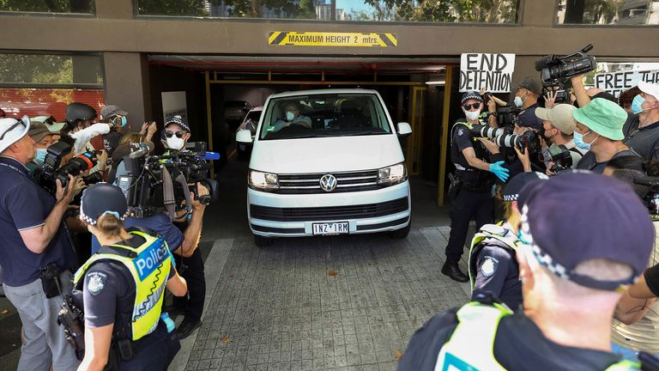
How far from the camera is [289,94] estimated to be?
234 inches

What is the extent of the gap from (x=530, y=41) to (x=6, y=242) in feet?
20.7

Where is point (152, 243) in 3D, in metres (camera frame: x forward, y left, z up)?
(1.99, 0.89, -0.29)

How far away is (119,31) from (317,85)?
15.8ft

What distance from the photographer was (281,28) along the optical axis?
534 cm

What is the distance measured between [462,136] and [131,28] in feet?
14.1

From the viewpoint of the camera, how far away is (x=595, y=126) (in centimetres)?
275

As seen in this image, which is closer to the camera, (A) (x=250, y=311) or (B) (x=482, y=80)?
(A) (x=250, y=311)

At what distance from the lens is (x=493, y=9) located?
18.8 feet

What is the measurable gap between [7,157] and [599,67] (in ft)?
23.4

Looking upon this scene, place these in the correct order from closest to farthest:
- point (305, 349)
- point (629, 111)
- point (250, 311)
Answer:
point (305, 349) < point (250, 311) < point (629, 111)

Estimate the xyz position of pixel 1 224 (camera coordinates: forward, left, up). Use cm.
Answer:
(235, 194, -23)

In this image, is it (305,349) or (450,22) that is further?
(450,22)

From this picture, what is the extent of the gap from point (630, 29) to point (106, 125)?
692 cm

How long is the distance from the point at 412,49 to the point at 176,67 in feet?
13.8

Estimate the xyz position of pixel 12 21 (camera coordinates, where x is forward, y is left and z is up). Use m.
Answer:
(4.88, 3.90, 2.02)

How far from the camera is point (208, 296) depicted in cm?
411

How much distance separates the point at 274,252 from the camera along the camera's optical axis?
16.8 feet

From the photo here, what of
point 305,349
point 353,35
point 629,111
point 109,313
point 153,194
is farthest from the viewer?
point 353,35

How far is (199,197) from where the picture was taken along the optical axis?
2.96m

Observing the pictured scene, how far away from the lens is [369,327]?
354 centimetres

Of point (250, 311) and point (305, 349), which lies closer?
point (305, 349)

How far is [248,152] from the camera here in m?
11.4
